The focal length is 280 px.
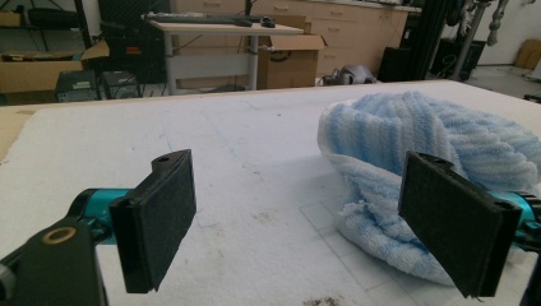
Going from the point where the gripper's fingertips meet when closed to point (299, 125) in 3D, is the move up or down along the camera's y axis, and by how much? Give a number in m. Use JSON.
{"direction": "up", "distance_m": 0.041}

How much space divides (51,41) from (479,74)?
5.043 metres

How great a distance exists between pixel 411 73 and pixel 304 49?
1.193 m

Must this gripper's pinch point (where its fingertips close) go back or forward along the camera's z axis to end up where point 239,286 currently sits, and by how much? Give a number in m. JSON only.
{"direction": "forward", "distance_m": 0.031}

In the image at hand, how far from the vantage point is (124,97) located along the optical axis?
4.889ft

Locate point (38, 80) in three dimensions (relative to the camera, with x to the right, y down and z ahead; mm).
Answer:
(-1596, -498, 1891)

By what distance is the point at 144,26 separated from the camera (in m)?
2.251

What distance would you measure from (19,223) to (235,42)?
7.670 ft

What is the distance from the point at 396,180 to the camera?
165 millimetres

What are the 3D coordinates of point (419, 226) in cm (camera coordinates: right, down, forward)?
(4.9, 2.4, 9.1)

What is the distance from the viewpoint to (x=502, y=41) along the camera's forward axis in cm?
401.1

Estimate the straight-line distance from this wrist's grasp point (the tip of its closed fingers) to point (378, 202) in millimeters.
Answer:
77

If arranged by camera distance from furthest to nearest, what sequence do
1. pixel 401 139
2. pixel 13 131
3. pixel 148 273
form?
pixel 13 131 > pixel 401 139 > pixel 148 273

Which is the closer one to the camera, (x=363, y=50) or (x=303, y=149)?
(x=303, y=149)

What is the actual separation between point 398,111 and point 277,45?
2297mm

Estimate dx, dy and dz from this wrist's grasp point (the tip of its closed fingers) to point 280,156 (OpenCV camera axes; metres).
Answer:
(-0.001, -0.005, 0.156)

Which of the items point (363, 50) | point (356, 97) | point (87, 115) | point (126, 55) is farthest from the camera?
point (363, 50)

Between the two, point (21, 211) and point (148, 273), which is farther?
point (21, 211)

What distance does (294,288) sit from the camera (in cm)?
14.6

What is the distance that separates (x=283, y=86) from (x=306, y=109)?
2.256 m

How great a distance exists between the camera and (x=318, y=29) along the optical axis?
269.4 cm

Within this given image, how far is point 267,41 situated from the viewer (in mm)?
2296

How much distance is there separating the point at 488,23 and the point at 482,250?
4.282m

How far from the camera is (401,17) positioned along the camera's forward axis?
3.004 m

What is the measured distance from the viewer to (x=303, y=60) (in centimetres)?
253.9

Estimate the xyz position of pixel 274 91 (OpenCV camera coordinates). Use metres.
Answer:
(0.007, -0.103, 0.462)
